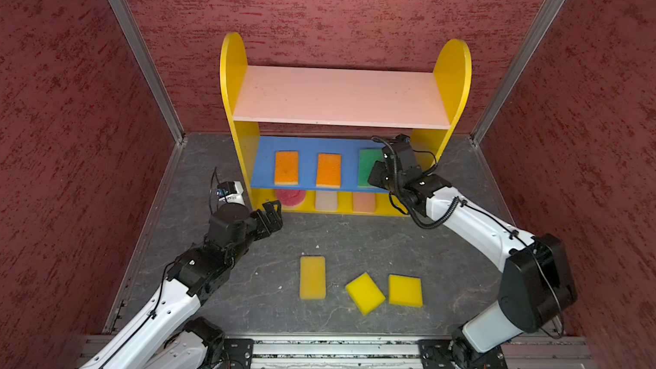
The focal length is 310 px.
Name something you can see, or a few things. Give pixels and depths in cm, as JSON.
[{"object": "orange sponge", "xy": [328, 165], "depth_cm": 93.7}, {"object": "peach orange sponge", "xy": [362, 202], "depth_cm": 100.1}, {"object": "pale yellow sponge", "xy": [312, 270], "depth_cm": 87.9}, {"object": "orange sponge", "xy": [286, 163], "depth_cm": 93.9}, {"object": "white sponge", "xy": [326, 201], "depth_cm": 99.6}, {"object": "bright yellow square sponge", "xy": [402, 291], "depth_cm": 84.8}]
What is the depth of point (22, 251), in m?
0.600
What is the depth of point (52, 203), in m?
0.669
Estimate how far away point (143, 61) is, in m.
0.996
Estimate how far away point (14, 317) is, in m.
0.584
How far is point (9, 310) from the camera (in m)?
0.576
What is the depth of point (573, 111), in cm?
81.9
